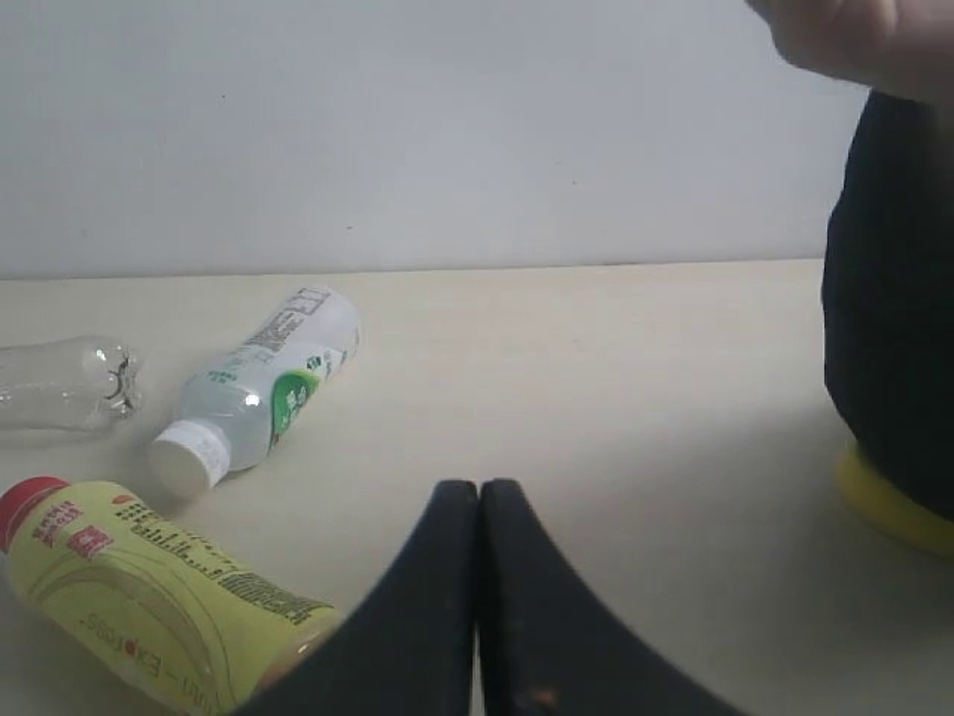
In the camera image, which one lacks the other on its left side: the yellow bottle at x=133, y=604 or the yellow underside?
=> the yellow bottle
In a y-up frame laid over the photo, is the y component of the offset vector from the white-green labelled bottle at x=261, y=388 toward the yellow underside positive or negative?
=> negative
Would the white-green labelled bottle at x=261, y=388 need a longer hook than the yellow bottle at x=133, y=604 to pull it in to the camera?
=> yes
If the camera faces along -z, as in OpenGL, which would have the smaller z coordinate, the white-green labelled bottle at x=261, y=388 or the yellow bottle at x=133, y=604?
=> the white-green labelled bottle
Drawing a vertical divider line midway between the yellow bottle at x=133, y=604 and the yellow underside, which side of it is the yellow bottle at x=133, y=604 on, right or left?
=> left
